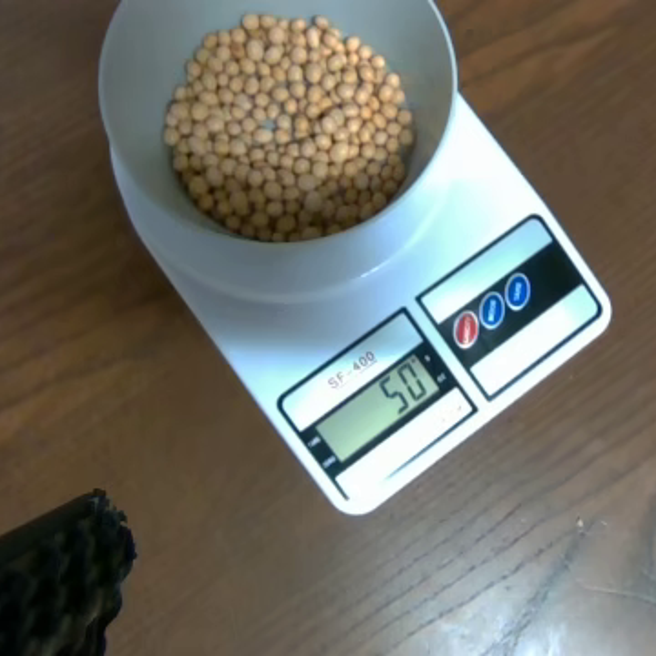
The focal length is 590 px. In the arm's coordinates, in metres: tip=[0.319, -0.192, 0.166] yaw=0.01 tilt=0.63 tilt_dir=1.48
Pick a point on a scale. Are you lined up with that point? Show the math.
Scale: at (390, 327)
Going straight down, the gripper lands at: (378, 472)
Offset right in the picture: about 0.004 m
Offset up in the picture: about 0.061 m
Picture right, in the arm's axes = (cos(yaw), sin(yaw)) = (cos(0.01), sin(0.01)) = (1.000, 0.010)
Picture up, in the arm's axes = (-sin(yaw), cos(yaw)) = (-0.010, 1.000)
Move = offset right * picture right + offset up * picture up = 0.004 * (1.000, 0.010) + 0.061 * (-0.010, 1.000) = (0.003, 0.061) m
Target = tip + move = (0.319, -0.192) + (0.003, 0.061) = (0.322, -0.131) m
Distance to move = sqrt(0.003^2 + 0.061^2) = 0.061 m
Lined up (within 0.02 m)? 0.061 >= 0.02, so no
